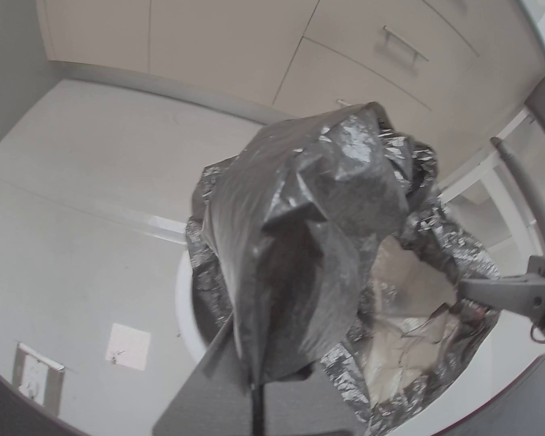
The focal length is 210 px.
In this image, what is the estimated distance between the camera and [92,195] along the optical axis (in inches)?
14.70

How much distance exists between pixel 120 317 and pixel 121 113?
0.56 m

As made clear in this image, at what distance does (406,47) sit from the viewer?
35.9 centimetres

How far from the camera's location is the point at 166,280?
37.6 centimetres

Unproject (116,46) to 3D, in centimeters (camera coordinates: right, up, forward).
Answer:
(-42.3, 45.8, 35.7)

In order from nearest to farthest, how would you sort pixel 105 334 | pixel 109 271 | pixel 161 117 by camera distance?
pixel 105 334, pixel 109 271, pixel 161 117

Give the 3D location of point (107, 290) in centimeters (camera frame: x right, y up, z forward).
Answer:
(-31.0, -14.8, 32.1)

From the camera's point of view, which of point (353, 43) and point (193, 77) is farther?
point (193, 77)

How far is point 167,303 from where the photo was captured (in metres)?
0.36

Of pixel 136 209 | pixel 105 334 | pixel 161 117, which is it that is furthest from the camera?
pixel 161 117

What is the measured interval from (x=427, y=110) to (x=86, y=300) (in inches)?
38.65

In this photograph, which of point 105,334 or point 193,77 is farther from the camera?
point 193,77

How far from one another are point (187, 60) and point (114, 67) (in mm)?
245

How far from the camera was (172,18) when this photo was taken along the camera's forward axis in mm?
321

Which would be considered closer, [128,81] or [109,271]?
[109,271]

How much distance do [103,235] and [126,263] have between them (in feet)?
0.27

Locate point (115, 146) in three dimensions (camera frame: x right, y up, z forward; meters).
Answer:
(-0.413, 0.181, 0.440)

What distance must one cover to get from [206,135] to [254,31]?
0.32 meters

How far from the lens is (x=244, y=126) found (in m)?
0.64

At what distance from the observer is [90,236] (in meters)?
0.34

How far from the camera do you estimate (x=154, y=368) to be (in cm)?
30.0

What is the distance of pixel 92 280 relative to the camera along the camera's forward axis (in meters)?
0.31
